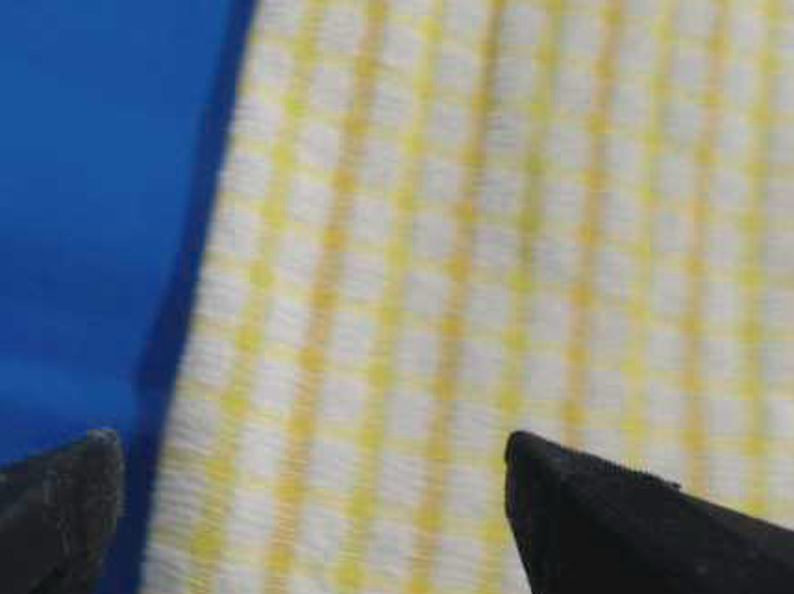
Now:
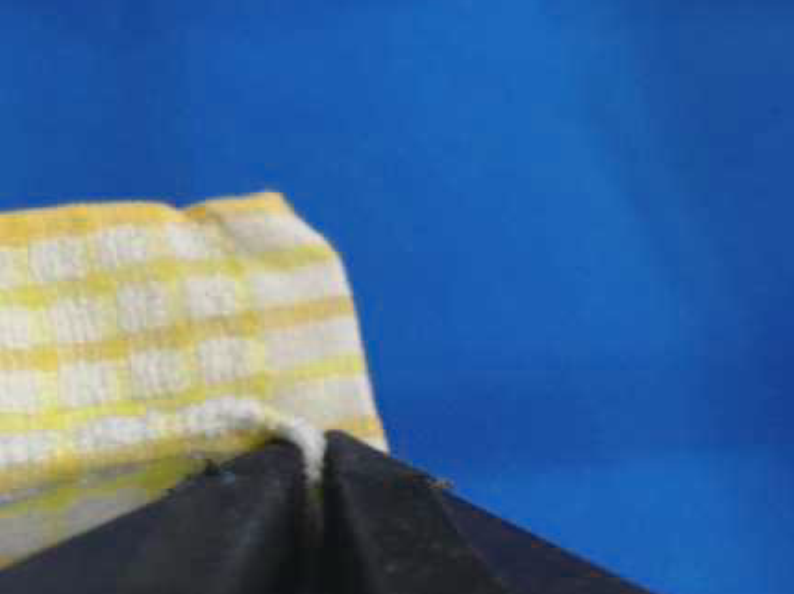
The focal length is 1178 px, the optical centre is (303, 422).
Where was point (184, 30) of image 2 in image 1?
out of view
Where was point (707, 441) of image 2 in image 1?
out of view
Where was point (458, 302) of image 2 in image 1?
out of view
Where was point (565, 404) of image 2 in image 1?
out of view
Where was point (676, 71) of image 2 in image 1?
out of view
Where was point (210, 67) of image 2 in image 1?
out of view
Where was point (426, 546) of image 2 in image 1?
on the gripper
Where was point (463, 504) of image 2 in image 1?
on the gripper
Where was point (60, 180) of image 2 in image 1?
out of view
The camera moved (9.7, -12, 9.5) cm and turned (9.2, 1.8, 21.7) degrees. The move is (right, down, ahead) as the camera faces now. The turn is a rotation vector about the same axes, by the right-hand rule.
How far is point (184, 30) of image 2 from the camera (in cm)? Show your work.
Match in image 1: out of view, so can't triangulate
Estimated depth ≈ 26.8 cm
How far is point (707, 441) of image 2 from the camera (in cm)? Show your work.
Match in image 1: out of view, so can't triangulate
Estimated depth ≈ 23.2 cm
